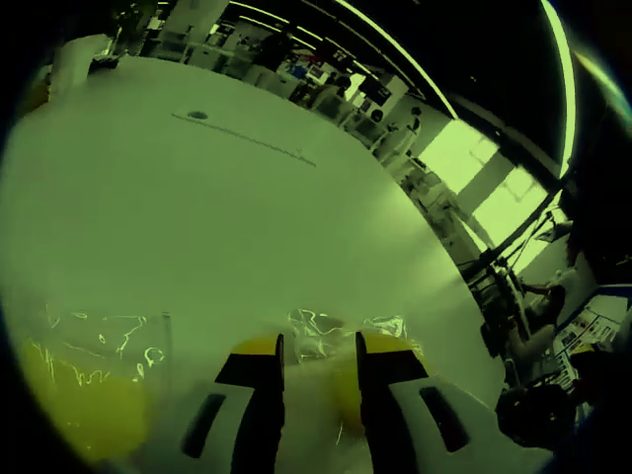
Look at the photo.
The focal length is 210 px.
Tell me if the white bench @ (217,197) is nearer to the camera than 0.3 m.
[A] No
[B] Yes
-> [B] Yes
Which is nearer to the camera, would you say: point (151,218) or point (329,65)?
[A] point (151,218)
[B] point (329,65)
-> [A] point (151,218)
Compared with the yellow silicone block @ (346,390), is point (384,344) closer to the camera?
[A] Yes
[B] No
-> [A] Yes
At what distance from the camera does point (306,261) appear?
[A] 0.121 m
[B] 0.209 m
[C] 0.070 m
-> [B] 0.209 m
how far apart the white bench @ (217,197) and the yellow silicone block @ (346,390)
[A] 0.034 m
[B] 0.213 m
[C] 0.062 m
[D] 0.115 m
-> [B] 0.213 m
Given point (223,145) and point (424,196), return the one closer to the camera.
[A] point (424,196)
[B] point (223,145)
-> [B] point (223,145)
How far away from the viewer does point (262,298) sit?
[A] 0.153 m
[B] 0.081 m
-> [A] 0.153 m
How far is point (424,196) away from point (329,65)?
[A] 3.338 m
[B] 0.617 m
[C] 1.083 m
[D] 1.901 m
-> [A] 3.338 m
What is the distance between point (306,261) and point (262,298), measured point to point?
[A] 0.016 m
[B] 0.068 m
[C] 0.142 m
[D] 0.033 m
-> [B] 0.068 m
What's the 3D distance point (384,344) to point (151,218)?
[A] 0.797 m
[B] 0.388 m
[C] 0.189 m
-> [C] 0.189 m
